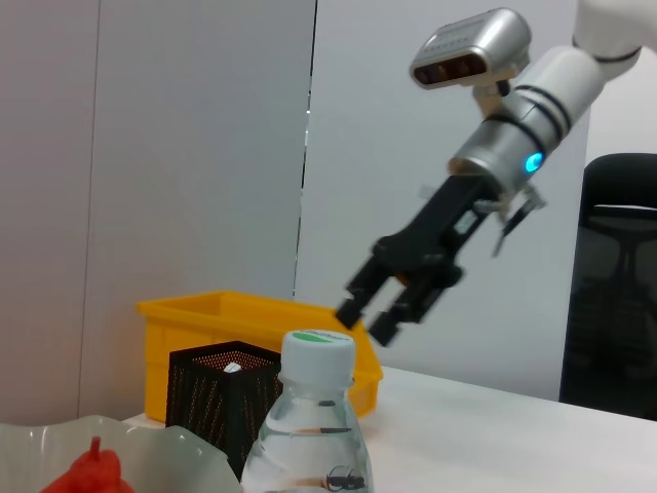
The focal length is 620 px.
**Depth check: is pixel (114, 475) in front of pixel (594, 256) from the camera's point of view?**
Yes.

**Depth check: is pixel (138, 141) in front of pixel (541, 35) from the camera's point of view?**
Yes.

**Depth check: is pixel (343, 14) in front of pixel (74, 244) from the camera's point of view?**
No.

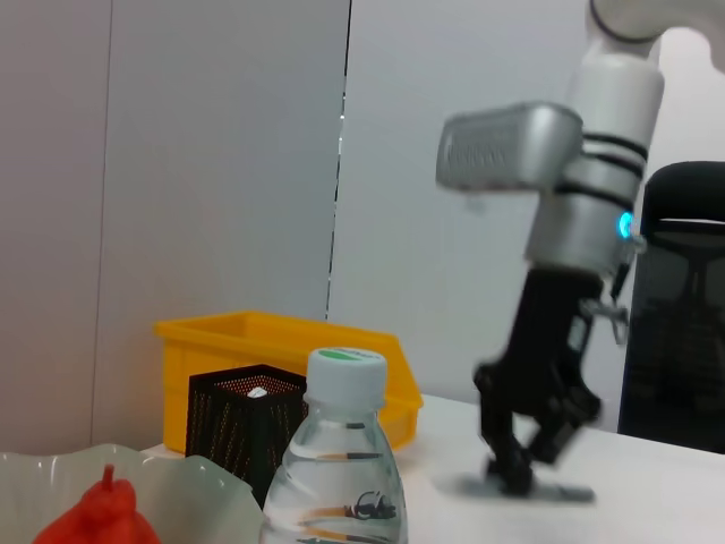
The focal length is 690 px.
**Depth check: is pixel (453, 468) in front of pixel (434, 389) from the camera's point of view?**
Yes.

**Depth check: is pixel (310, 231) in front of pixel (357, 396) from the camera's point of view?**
No.

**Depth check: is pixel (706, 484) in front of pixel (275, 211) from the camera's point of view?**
Yes.

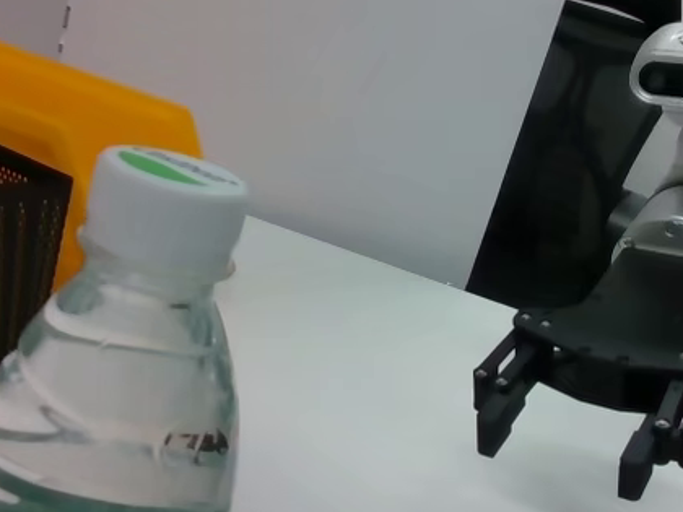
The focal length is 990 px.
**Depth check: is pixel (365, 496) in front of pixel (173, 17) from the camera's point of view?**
Yes.

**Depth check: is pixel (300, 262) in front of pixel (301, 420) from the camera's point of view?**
No.

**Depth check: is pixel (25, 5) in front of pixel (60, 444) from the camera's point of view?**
No.

